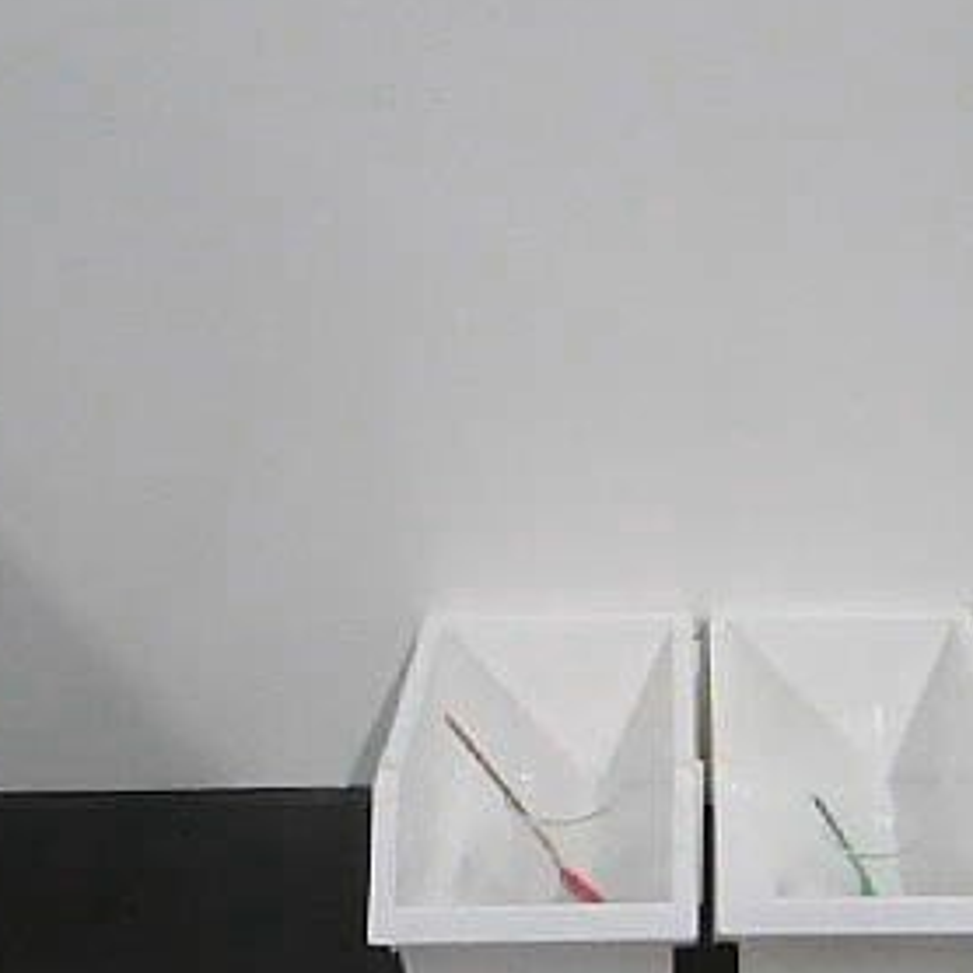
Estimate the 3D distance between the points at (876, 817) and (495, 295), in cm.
36.3
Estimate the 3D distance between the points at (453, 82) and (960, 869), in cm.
49.2
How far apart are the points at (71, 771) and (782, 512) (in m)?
0.454
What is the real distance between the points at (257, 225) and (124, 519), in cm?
18.6
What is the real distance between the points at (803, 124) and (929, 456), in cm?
19.3
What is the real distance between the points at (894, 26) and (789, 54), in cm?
5.5
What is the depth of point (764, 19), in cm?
86.2
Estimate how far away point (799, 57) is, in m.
0.870
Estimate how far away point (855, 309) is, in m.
0.925
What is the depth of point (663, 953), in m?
0.821
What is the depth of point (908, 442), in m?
0.956
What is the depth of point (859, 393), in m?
0.944
